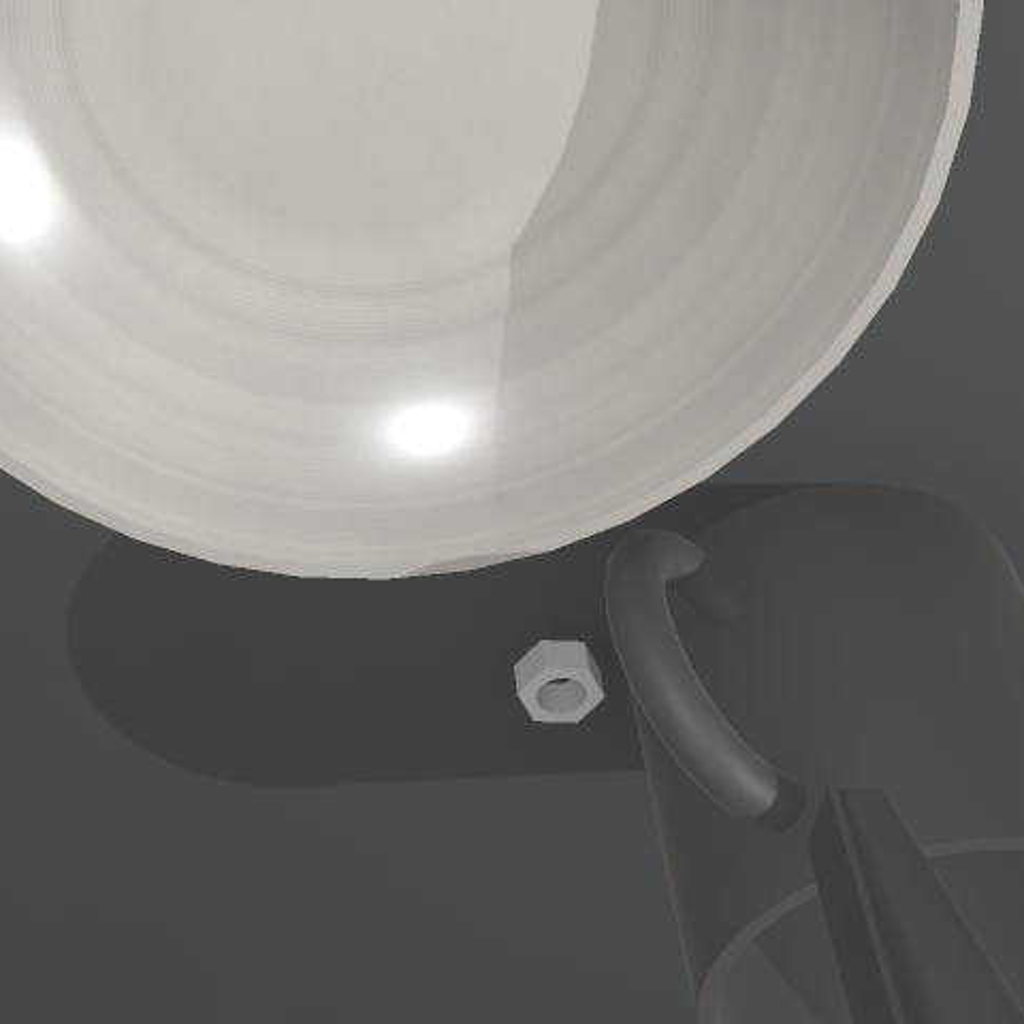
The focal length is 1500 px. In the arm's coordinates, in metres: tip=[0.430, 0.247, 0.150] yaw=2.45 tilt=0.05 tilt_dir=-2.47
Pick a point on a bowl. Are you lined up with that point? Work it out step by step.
Bowl: pixel (359, 244)
Spot straight below the gripper: (363, 138)
Offset right in the image: about -0.001 m
Offset up in the image: about -0.019 m
Image right, in the arm's axes = (cos(yaw), sin(yaw)) = (cos(2.45), sin(2.45)) = (-0.770, 0.638)
Image up, in the arm's axes = (-sin(yaw), cos(yaw)) = (-0.638, -0.770)
Move = offset right * image right + offset up * image up = -0.001 * (-0.770, 0.638) + (-0.019) * (-0.638, -0.770) = (0.013, 0.014) m
Goal = tip + move = (0.430, 0.247) + (0.013, 0.014) = (0.443, 0.261) m
Length of the move = sqrt(0.013^2 + 0.014^2) = 0.019 m
Lined up (within 0.02 m)? 0.019 < 0.02, so yes
